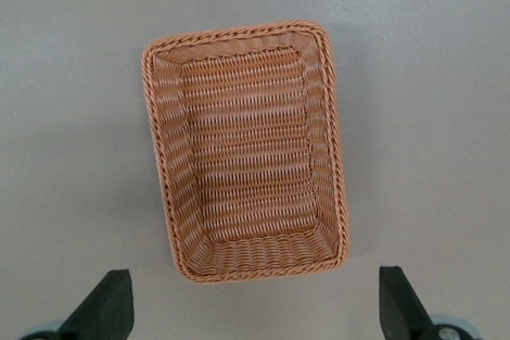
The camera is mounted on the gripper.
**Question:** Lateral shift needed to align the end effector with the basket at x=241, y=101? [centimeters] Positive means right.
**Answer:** -4.5

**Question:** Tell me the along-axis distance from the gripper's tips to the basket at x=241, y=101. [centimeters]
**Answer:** 44.5

